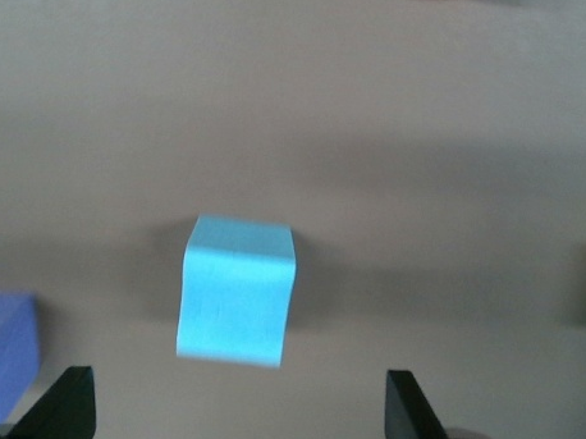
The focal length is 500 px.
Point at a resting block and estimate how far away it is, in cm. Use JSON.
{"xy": [238, 263], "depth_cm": 26.4}
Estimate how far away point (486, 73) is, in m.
0.295
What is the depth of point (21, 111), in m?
0.296
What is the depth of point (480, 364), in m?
0.349
